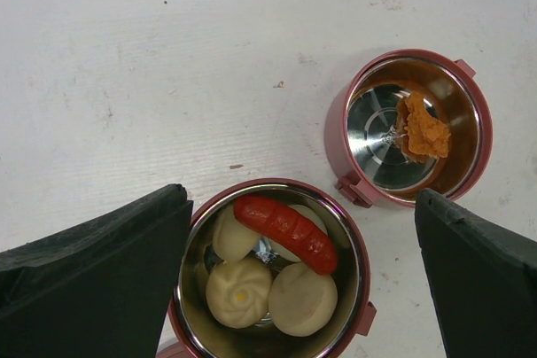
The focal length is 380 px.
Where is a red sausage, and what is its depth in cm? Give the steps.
Position in the image: (264, 215)
Endpoints: (239, 197), (337, 262)
Apparent span = √((337 − 239)² + (262 − 197)²) = 118 px
True span ≈ 9.2 cm
Depth = focal length × true span / apparent span = 380 × 9.2 / 118 = 29.6 cm
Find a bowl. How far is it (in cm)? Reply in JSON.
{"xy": [363, 103], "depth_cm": 39.5}
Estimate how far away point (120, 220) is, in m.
0.103
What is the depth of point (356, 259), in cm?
29.0
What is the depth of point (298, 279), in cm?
31.6
